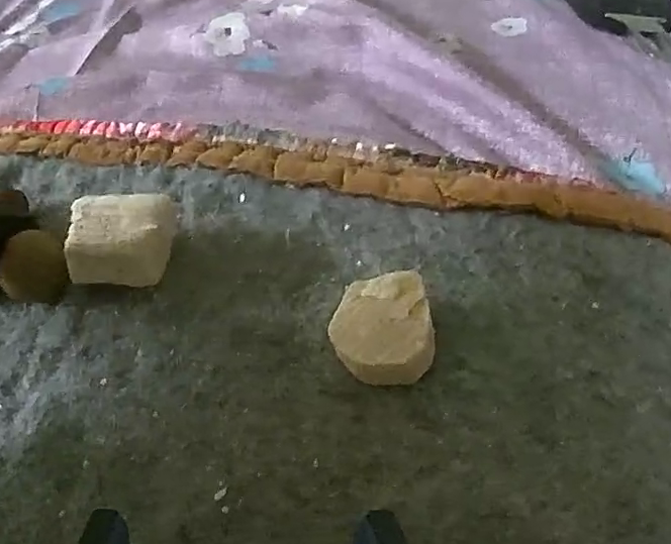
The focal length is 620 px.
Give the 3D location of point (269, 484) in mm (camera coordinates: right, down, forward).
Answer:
(-15, 49, 138)

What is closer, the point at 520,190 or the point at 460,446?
the point at 460,446

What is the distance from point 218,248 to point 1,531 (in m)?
0.104

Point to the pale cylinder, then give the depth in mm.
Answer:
[121, 240], 164 mm

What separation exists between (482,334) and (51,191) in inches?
6.34

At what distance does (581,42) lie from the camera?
267 mm

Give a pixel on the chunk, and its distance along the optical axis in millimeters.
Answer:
[381, 328], 149 millimeters

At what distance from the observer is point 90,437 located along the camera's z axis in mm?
149

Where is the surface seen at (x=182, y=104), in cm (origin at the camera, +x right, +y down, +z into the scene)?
(-6.0, -7.0, 24.4)

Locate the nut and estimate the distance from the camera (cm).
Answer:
(32, 265), 17.3 cm

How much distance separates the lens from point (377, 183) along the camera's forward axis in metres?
0.194

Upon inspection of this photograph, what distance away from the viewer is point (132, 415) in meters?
0.153

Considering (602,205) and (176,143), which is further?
(176,143)

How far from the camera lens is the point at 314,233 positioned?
187 mm

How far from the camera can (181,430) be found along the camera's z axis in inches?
5.87

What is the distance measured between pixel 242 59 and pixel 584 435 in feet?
0.684

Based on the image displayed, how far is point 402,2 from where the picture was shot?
0.304 m

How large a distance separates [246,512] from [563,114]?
0.610 ft

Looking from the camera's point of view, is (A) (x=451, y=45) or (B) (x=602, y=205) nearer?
(B) (x=602, y=205)

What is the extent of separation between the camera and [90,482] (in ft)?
0.462
